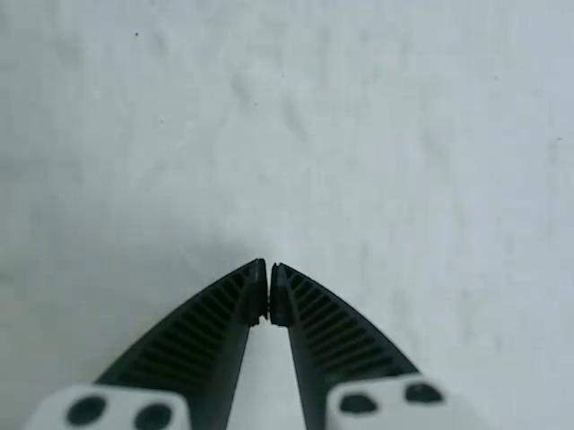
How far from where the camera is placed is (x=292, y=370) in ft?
0.414

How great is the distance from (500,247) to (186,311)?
102 millimetres

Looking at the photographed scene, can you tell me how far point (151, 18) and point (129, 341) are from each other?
101mm

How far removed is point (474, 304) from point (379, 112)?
7.0cm

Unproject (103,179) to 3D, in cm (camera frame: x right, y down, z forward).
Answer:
(-5.9, -1.1, 12.4)

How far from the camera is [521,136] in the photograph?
137mm

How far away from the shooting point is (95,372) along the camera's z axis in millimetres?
122

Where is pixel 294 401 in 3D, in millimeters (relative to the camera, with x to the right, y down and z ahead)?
(-1, 58, 127)

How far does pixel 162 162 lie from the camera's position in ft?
0.414

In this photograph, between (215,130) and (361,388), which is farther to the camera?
(215,130)

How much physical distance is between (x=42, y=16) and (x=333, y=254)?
4.62 inches

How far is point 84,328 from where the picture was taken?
122 millimetres

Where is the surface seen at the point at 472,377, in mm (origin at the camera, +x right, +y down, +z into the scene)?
(57, 53, 132)

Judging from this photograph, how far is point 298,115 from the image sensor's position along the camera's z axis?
0.430ft

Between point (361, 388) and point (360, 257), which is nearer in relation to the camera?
point (361, 388)

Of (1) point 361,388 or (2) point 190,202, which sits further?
(2) point 190,202

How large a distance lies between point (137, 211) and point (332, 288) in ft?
0.215

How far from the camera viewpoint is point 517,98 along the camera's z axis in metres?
0.138

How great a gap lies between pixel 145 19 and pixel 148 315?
3.65 inches

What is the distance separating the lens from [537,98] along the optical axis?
0.453ft

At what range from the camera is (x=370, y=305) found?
0.130 meters
